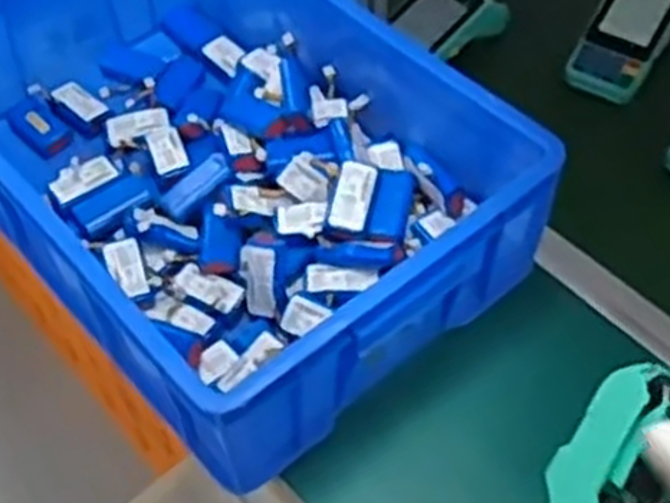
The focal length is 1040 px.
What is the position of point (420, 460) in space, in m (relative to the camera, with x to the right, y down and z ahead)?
(0.068, 0.167, 0.828)

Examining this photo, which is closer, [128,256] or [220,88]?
[128,256]

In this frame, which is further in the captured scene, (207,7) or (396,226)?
(207,7)

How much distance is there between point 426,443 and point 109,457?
1.36 meters

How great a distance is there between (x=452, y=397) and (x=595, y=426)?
0.44 m

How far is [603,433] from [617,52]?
0.73 metres

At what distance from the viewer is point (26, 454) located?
1975 mm

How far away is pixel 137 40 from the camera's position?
1.10m

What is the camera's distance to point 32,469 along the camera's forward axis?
198.1 centimetres

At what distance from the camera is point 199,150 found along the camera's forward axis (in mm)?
970

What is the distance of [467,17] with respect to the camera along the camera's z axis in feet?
3.54

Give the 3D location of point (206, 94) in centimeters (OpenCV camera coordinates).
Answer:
(-13.2, -16.2, 105.8)

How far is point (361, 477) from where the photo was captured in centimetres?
81.7

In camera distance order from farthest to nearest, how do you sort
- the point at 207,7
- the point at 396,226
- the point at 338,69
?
the point at 207,7
the point at 338,69
the point at 396,226

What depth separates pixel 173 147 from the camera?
96.6 centimetres

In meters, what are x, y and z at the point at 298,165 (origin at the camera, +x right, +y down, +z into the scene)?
(-0.033, -0.076, 0.914)

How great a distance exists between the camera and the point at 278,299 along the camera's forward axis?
2.841 feet

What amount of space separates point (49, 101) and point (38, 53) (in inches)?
1.95

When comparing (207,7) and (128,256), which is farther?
(207,7)

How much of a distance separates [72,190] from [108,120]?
0.367 ft

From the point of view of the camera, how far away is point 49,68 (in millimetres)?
1052

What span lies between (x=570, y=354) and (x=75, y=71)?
573 mm

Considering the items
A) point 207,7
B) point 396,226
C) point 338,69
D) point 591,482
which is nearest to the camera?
point 591,482
